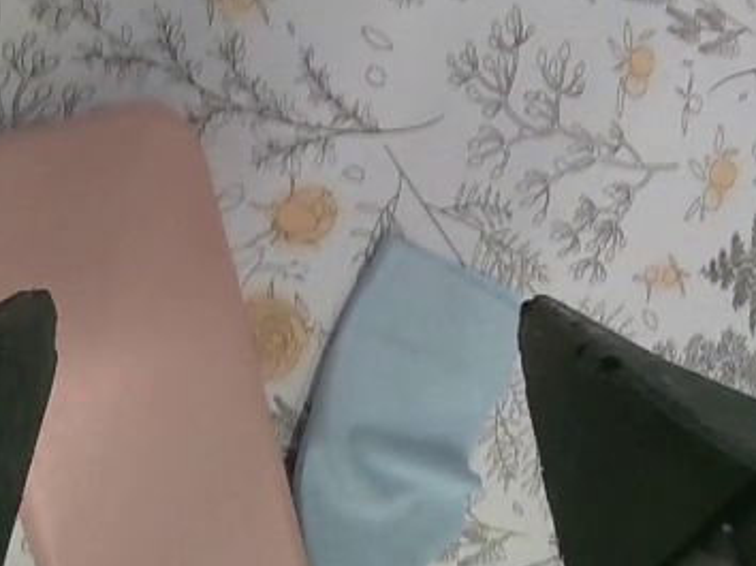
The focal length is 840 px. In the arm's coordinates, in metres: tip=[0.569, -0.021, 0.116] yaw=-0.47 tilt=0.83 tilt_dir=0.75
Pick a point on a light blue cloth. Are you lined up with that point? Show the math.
Light blue cloth: at (421, 357)
Going straight down, the gripper lands at: (190, 254)
Error right in the image ≈ 0.084 m
Error up in the image ≈ -0.042 m
Image right, in the arm's axes = (cos(yaw), sin(yaw)) = (cos(-0.47), sin(-0.47)) = (0.892, -0.453)
Image up, in the arm's axes = (-sin(yaw), cos(yaw)) = (0.453, 0.892)
Move = error right · image right + error up · image up = 0.084 · (0.892, -0.453) + (-0.042) · (0.453, 0.892) = (0.056, -0.076) m
Goal = tip + move = (0.569, -0.021) + (0.056, -0.076) = (0.625, -0.097) m
Length of the move = √(0.056² + (-0.076)²) = 0.094 m
Lined up (within 0.02 m)? 0.094 ≥ 0.02, so no
